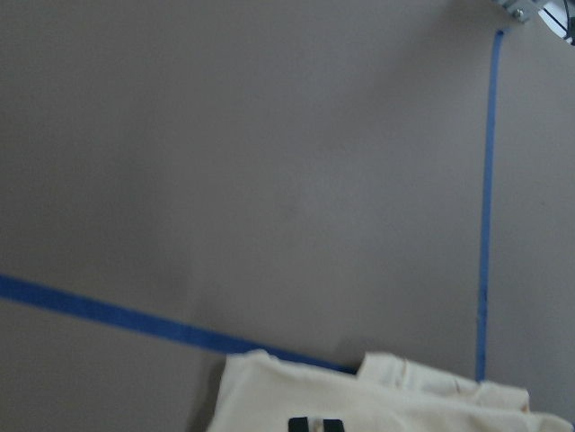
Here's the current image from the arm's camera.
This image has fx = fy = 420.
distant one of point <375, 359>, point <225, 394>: Point <375, 359>.
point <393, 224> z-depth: 12.1 inches.
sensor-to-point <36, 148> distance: 8.6 inches.
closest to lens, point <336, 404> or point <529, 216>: Point <336, 404>.
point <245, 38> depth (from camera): 11.4 inches.
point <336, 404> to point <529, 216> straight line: 9.9 inches.
